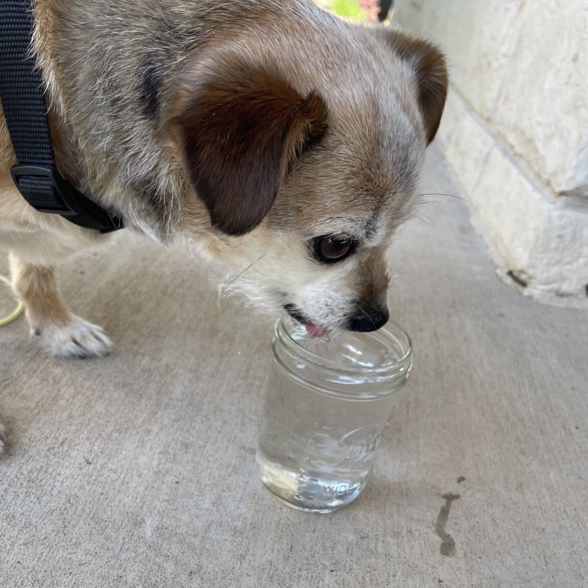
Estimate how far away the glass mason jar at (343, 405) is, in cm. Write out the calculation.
Endpoints: (334, 335), (334, 511)
Real size ~ 12.4 cm
Apparent size = 511 - 335 = 176 px
Focal length ~ 670 px
Depth = focal length * real size / apparent size = 670 * 12.4 / 176 = 47.2 cm
